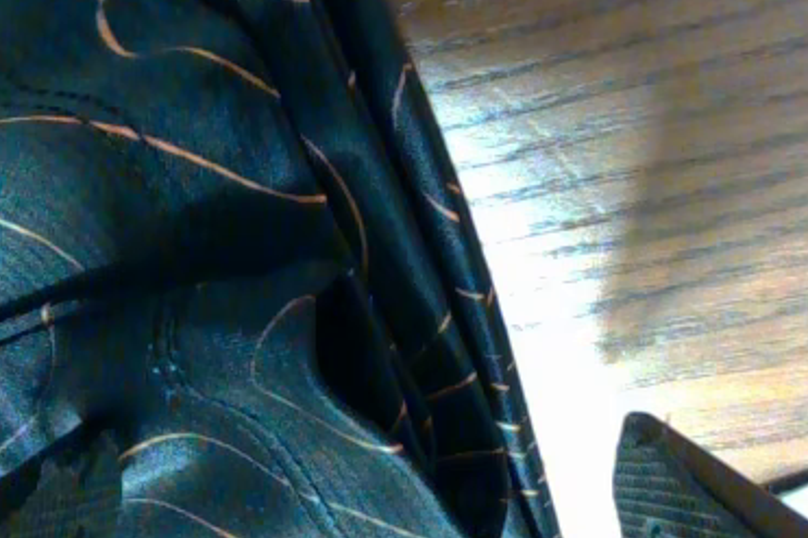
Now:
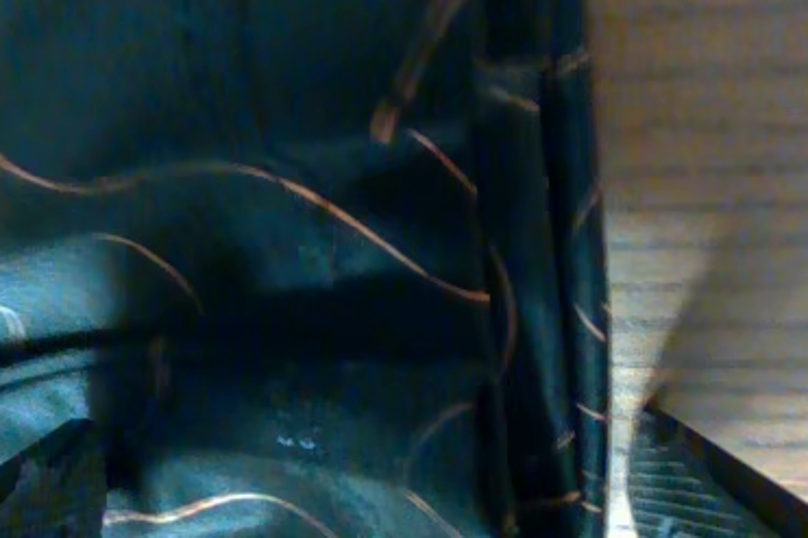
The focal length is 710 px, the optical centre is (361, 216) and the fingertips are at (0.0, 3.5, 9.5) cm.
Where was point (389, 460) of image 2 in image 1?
[240, 364]
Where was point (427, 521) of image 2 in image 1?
[302, 418]
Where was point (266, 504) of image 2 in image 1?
[186, 441]
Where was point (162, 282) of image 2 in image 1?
[27, 246]
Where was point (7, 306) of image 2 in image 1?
out of view
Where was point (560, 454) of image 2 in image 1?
[444, 336]
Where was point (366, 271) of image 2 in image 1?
[203, 195]
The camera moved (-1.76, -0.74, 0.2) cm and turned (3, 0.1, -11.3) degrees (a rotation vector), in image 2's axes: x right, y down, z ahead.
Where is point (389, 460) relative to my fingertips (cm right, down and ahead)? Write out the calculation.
In image 1: (240, 364)
Lens distortion: small
With the camera's turn undone = (240, 364) rotated by (-3, -0.1, 11.3) degrees = (207, 376)
Shift in x = 207 − 389 = -182 px
Pixels from centre = 207 − 361 = -154 px
Depth = (focal length × move right − pixels from centre × move ahead) ÷ shift = (710 × (-1.76) − (-154) × 0.2) ÷ (-182) = (-1249.6 − (-30.8)) ÷ (-182) = -1218.8 ÷ (-182) = 6.7 cm
Right of the camera = (x − centre x) × depth ÷ focal length = (389 − 361) × 6.7 ÷ 710 = 0.3 cm
Down from the camera = (y − centre y) × depth ÷ focal length = (460 − 216) × 6.7 ÷ 710 = 2.3 cm
Offset = (right, down, depth) − fingertips = (0.3, 2.3, 6.7) − (0.0, 3.5, 9.5) = (0.3, -1.2, -2.8) cm
Between the fingers? no
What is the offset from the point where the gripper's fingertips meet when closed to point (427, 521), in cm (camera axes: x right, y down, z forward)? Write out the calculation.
In image 1: (302, 418)
Lens distortion: small
With the camera's turn undone = (302, 418) rotated by (-3, -0.1, 11.3) degrees = (257, 443)
Shift in x = 257 − 427 = -170 px
Pixels from centre = 257 − 361 = -104 px
Depth = (focal length × move right − pixels from centre × move ahead) ÷ shift = (710 × (-1.76) − (-104) × 0.2) ÷ (-170) = (-1249.6 − (-20.8)) ÷ (-170) = -1228.8 ÷ (-170) = 7.2 cm
Right of the camera = (x − centre x) × depth ÷ focal length = (427 − 361) × 7.2 ÷ 710 = 0.7 cm
Down from the camera = (y − centre y) × depth ÷ focal length = (521 − 216) × 7.2 ÷ 710 = 3.1 cm
Offset = (right, down, depth) − fingertips = (0.7, 3.1, 7.2) − (0.0, 3.5, 9.5) = (0.7, -0.4, -2.3) cm
Between the fingers? maybe
